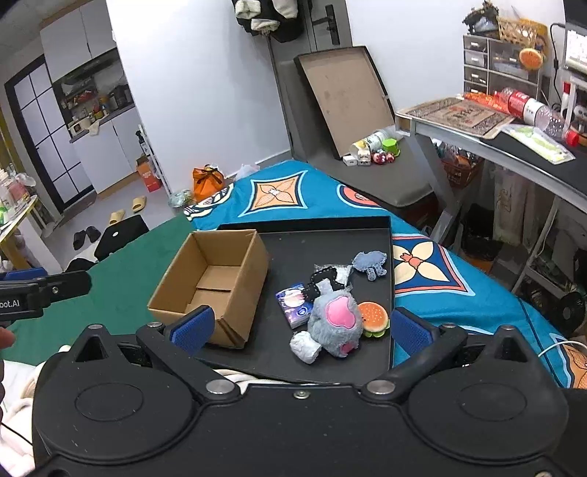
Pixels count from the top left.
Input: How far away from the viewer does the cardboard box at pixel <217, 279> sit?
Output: That's 0.522 meters.
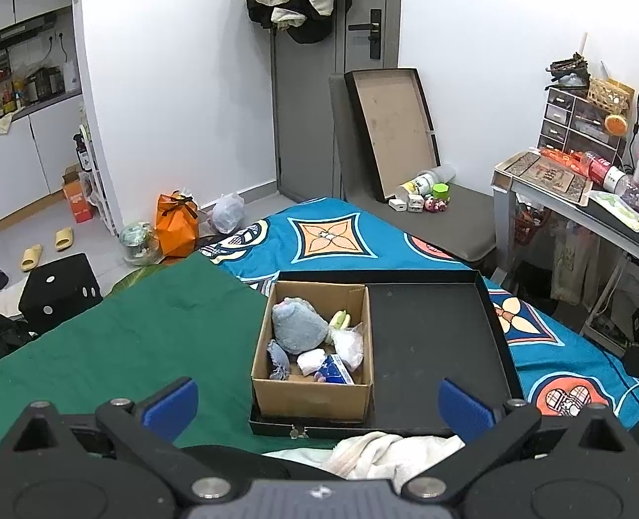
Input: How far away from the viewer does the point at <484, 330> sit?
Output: That's 0.594 meters.
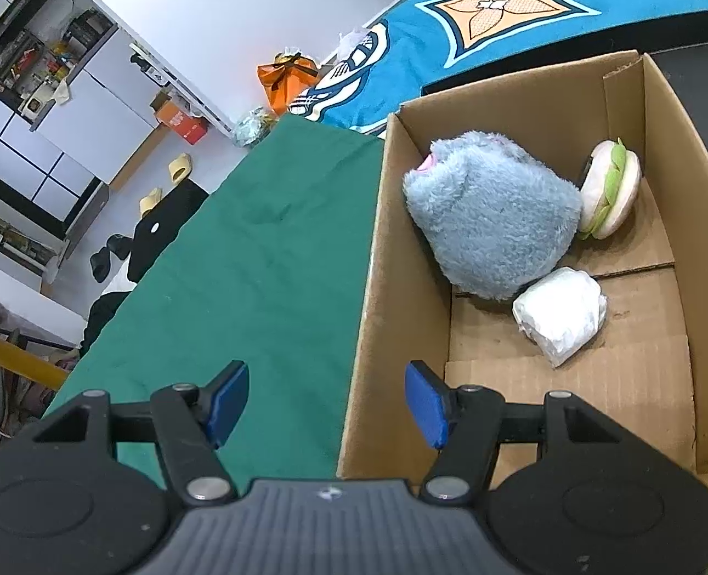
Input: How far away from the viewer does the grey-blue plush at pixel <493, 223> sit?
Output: That's 0.175 meters.
